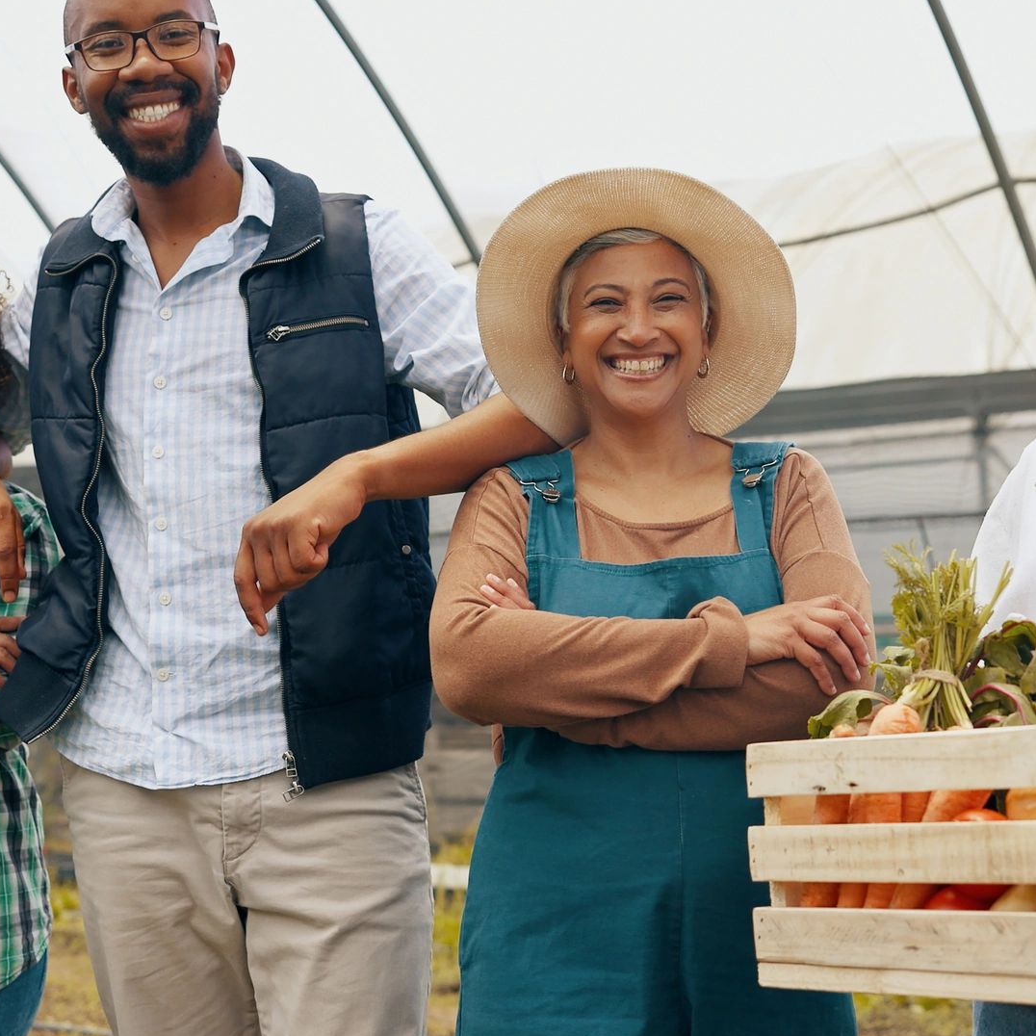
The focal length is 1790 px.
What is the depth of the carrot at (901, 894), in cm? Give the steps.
Edges: (867, 886), (940, 887)
Physical size ≈ 6.7 cm
Size in the image = √((940 − 867)² + (887 − 886)²) = 73 px
Distance = focal length × physical size ÷ size in the image = 1790 × 6.7 ÷ 73 = 164.3 cm
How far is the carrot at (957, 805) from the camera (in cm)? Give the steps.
Edges: (921, 820), (992, 792)
Physical size ≈ 6.9 cm
Size in the image = √((992 − 921)² + (820 − 792)²) = 76 px
Distance = focal length × physical size ÷ size in the image = 1790 × 6.9 ÷ 76 = 162.5 cm
